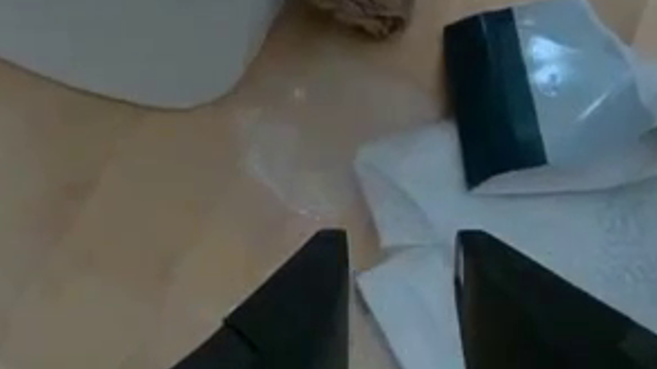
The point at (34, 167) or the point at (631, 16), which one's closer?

the point at (34, 167)

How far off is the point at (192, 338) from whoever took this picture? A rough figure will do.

0.26 m

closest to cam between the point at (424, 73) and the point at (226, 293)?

the point at (226, 293)

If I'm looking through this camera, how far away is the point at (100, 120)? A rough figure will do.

0.28 m

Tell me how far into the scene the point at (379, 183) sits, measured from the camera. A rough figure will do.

0.29 m

